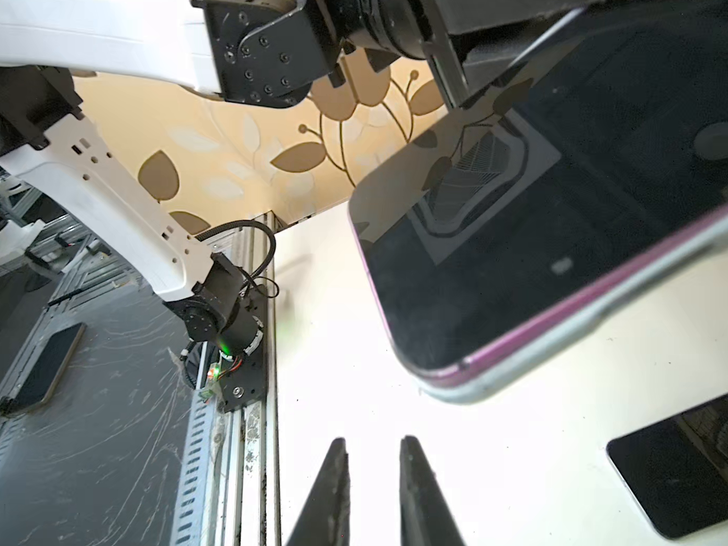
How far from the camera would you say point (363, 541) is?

34.3 cm.

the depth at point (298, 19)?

19.0 cm.

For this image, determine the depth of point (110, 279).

82.6 cm.

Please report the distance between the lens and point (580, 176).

7.5 cm.

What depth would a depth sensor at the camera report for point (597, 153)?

7.5 cm.

